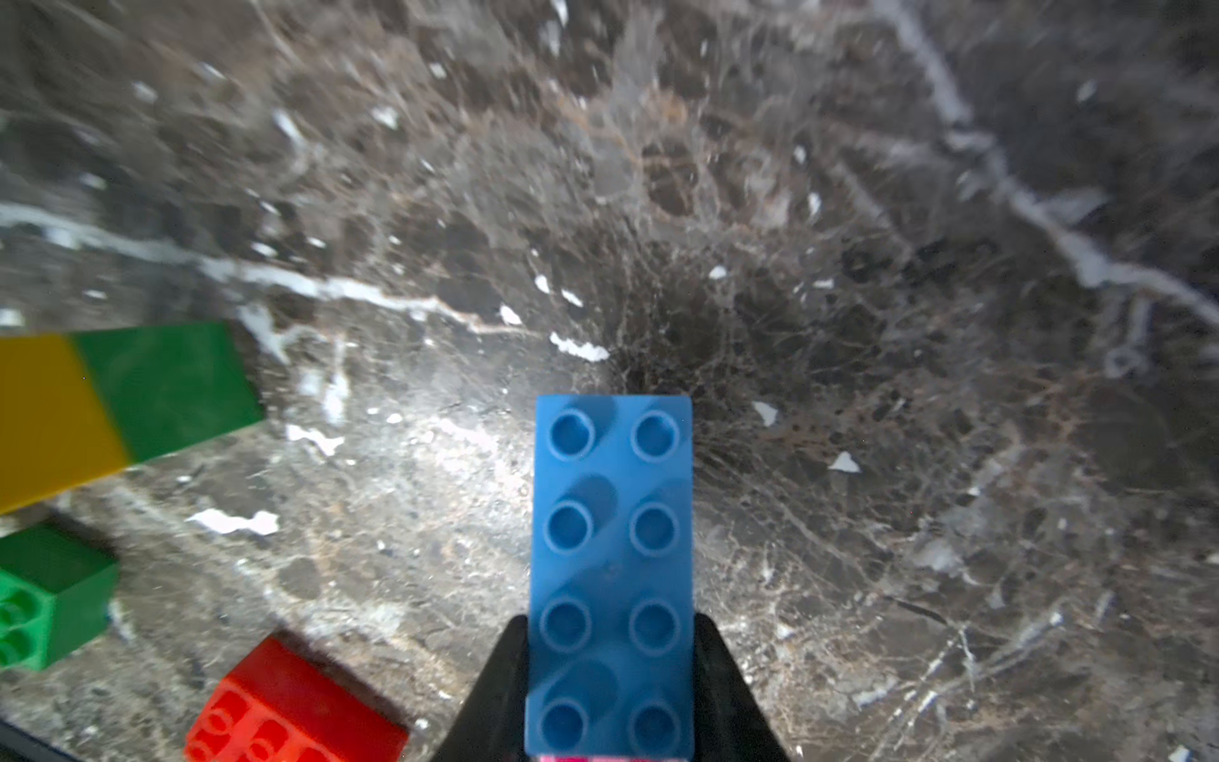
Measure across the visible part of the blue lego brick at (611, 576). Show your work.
True size ≈ 3.0 cm
Opposite edges: (531, 576), (692, 577)
Apparent size = √((692 − 531)² + (577 − 576)²) = 161 px
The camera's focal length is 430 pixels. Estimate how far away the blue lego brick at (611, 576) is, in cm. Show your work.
Distance = focal length × true size / apparent size = 430 × 3.0 / 161 = 8.0 cm
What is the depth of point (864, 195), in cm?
11.4
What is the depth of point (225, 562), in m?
0.153
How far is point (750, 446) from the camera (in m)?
0.130
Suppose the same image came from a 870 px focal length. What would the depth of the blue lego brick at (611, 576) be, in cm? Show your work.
Distance = focal length × true size / apparent size = 870 × 3.0 / 161 = 16.2 cm
